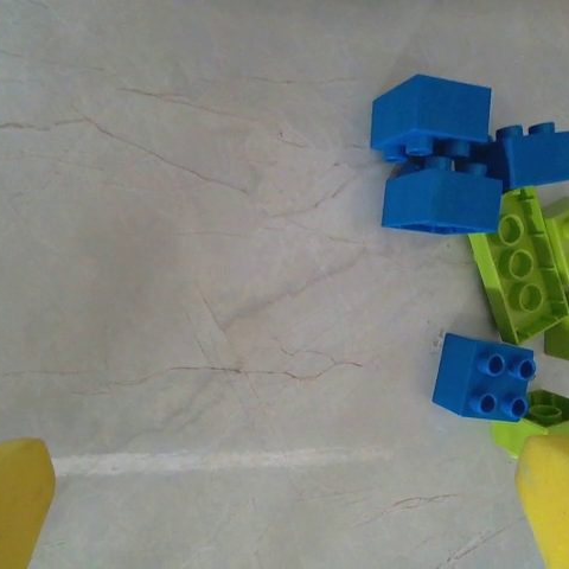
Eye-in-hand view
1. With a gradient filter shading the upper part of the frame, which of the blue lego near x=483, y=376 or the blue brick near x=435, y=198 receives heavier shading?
the blue brick
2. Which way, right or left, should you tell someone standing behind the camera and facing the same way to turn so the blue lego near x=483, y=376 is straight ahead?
right
